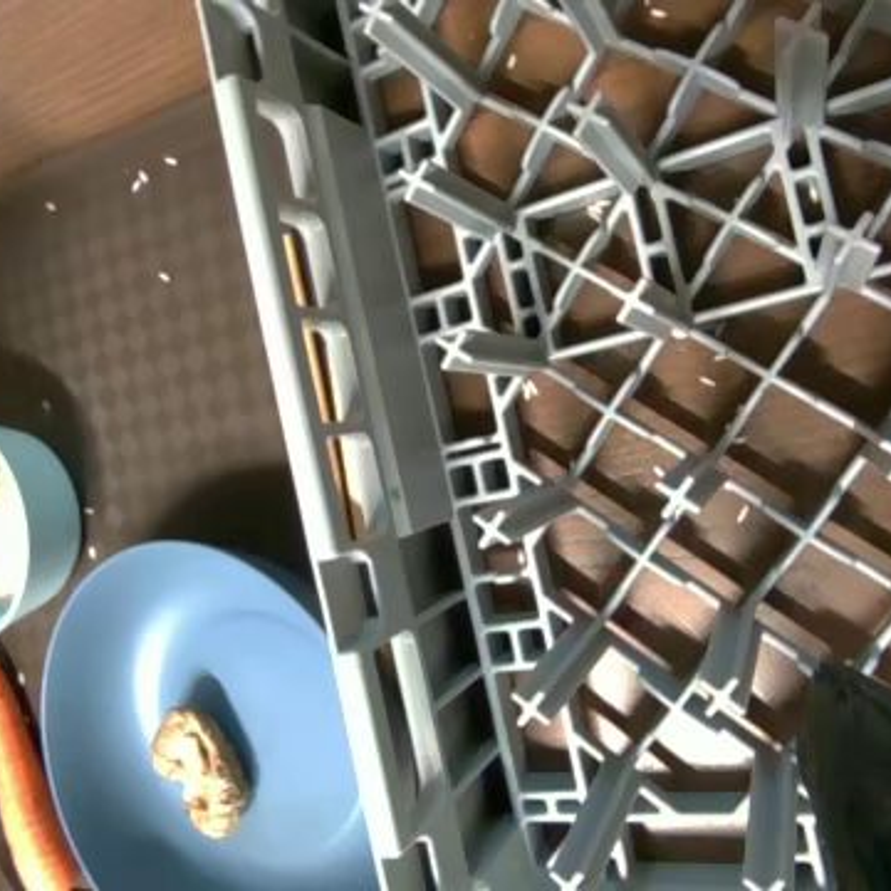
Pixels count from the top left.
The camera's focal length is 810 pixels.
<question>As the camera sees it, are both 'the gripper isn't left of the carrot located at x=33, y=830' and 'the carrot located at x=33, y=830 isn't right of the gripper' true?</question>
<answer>yes</answer>
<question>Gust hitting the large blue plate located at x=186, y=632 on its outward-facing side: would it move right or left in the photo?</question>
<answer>right</answer>
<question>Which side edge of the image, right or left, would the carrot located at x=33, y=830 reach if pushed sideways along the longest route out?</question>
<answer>right</answer>
